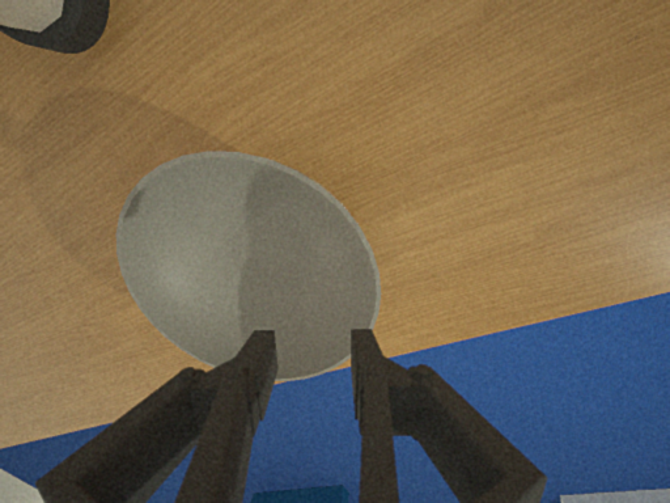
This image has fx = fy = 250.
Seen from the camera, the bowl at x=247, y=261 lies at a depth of 236 mm.
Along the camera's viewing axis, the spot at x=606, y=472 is 1567 mm out.
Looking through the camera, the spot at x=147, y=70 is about 178 mm away.
